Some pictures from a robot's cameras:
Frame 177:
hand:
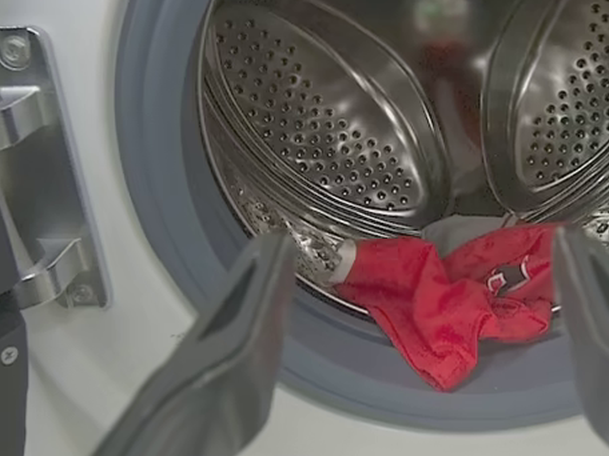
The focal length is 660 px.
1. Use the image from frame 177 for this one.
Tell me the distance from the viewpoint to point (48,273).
about 336 millimetres
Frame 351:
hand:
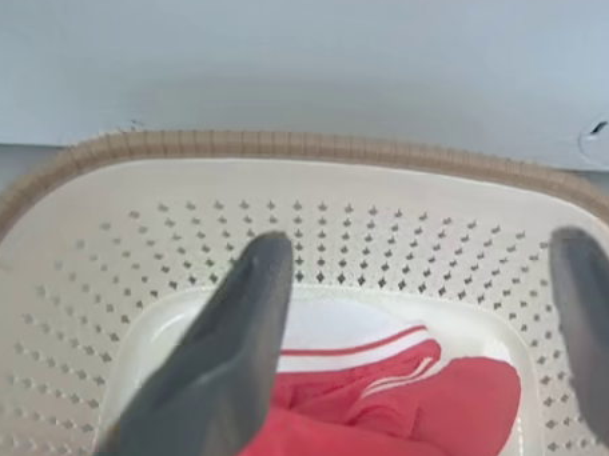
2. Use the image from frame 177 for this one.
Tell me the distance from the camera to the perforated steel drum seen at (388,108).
about 701 millimetres
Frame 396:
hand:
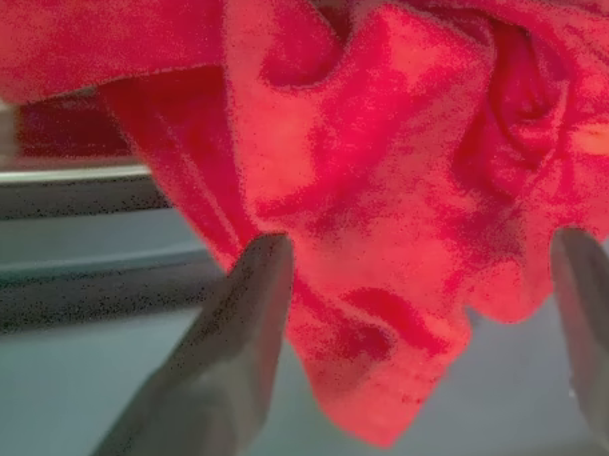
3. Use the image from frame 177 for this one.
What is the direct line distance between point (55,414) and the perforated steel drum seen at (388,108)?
about 443 millimetres
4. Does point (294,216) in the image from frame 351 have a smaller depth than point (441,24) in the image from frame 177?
yep
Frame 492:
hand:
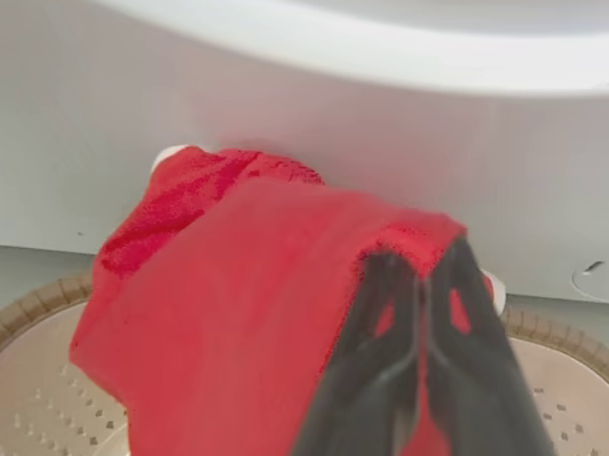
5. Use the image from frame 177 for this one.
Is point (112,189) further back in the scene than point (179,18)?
yep
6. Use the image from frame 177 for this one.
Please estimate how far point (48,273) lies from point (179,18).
about 134 millimetres
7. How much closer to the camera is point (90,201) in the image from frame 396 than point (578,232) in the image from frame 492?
165 millimetres
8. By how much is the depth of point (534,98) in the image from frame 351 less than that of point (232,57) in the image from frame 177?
373 millimetres
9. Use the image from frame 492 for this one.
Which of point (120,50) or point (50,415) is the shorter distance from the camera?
point (120,50)
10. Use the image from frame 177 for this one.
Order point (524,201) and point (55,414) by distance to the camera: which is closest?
point (55,414)
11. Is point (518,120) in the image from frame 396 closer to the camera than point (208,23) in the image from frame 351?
yep
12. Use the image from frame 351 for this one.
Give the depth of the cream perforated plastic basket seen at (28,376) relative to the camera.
about 333 millimetres
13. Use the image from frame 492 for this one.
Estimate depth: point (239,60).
about 251 millimetres
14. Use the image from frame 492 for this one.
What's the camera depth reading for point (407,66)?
about 245 millimetres
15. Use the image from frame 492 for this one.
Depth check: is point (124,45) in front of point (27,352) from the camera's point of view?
yep
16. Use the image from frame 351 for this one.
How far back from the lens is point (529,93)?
about 334 millimetres
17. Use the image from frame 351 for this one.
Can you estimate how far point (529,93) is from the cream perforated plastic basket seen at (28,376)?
about 280 millimetres
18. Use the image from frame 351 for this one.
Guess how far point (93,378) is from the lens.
about 380 millimetres
